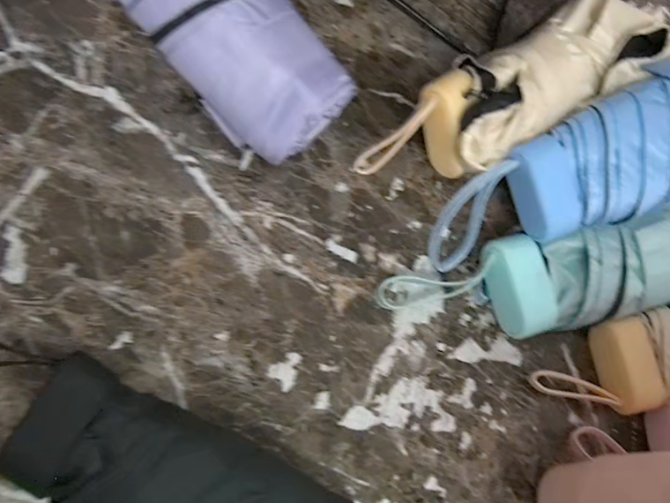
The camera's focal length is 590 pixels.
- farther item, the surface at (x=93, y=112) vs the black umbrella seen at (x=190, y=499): The surface at (x=93, y=112)
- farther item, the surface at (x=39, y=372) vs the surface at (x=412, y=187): The surface at (x=412, y=187)
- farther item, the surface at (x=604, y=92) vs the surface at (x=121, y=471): The surface at (x=604, y=92)
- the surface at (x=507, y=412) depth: 34.1 centimetres
